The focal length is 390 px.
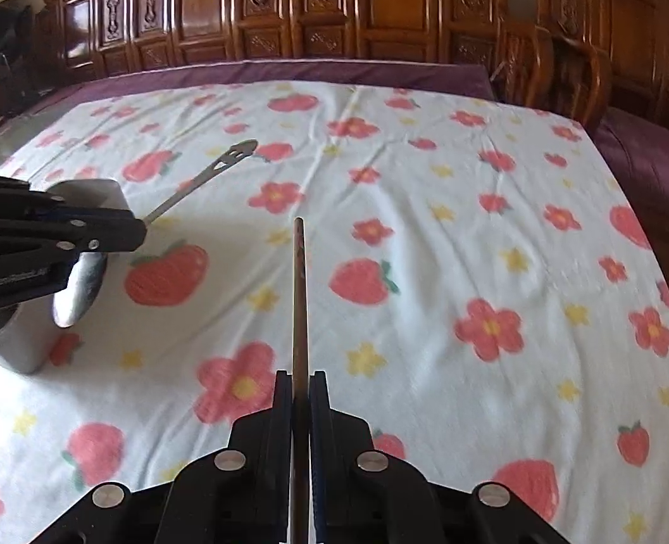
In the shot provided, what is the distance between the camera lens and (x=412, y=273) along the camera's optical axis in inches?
12.17

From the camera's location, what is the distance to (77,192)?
0.36 meters

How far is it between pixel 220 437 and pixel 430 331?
0.16m

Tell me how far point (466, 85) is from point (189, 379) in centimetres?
99.5

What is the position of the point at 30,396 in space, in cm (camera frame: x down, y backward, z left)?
(9.7, -22.7, 23.8)

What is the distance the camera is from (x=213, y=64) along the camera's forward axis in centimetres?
117.1

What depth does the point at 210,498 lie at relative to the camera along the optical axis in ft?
0.20

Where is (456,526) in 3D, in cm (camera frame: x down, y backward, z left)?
(5.1, -6.4, -2.6)

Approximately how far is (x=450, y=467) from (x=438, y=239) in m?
0.20

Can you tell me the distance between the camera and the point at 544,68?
0.56 meters

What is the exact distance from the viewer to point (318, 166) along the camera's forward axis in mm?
425

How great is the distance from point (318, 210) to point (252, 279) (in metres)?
0.10

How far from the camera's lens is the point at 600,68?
0.53 meters

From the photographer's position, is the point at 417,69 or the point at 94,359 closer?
the point at 94,359

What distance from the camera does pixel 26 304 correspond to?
225 mm

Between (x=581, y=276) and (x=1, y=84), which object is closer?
(x=581, y=276)

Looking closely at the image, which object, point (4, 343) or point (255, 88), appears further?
point (255, 88)
